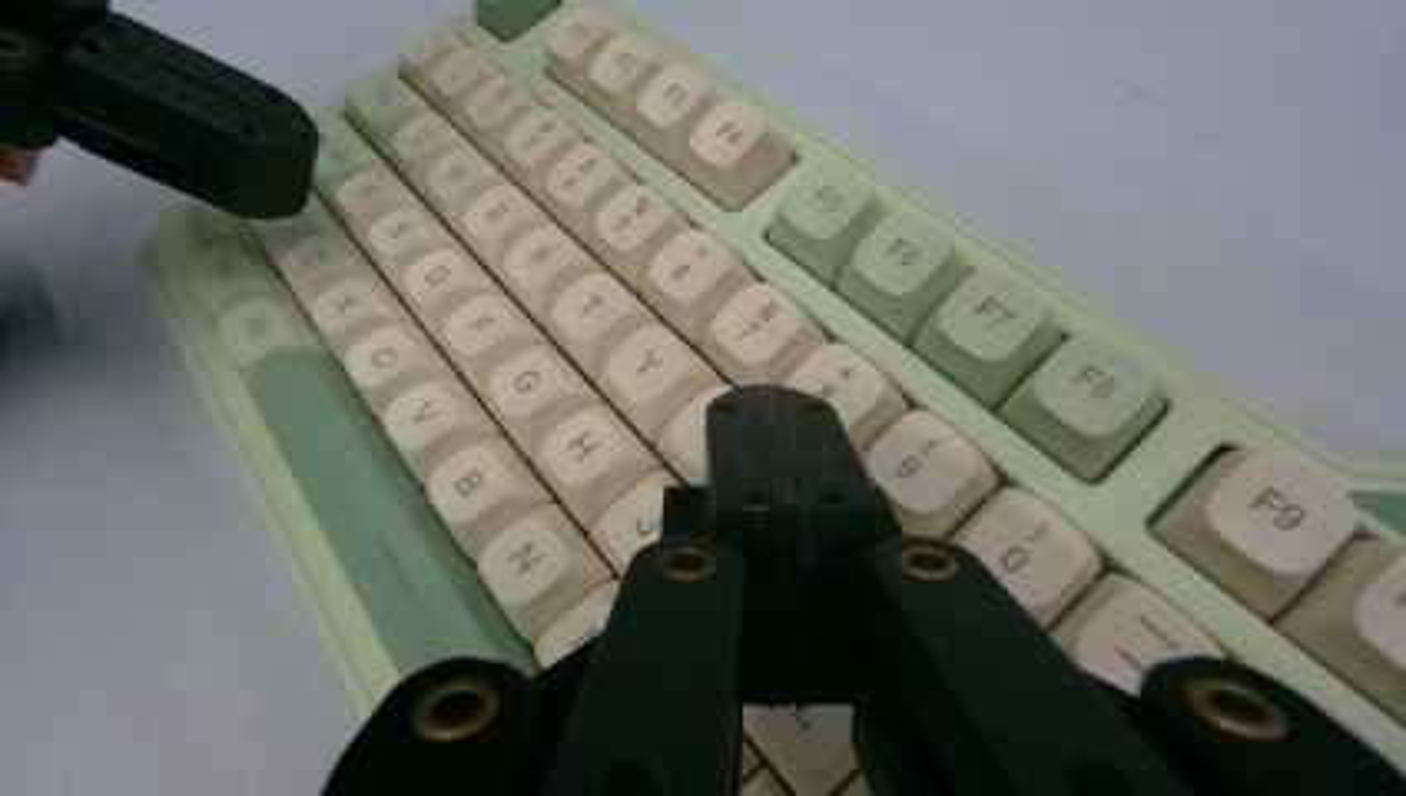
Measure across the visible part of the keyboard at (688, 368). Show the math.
True size ≈ 22.0 cm
Edges: (176, 340), (1249, 399)
Size in pixels = √((1249 − 176)² + (399 − 340)²) = 1075 px
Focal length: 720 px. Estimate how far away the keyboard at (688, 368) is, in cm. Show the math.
Distance from the camera = focal length × true size ÷ size in pixels = 720 × 22.0 ÷ 1075 = 14.7 cm
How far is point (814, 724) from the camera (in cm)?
9.7
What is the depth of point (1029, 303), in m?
0.12
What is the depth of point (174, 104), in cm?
13.3
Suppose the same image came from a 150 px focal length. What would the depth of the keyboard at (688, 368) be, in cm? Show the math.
Distance from the camera = focal length × true size ÷ size in pixels = 150 × 22.0 ÷ 1075 = 3.1 cm
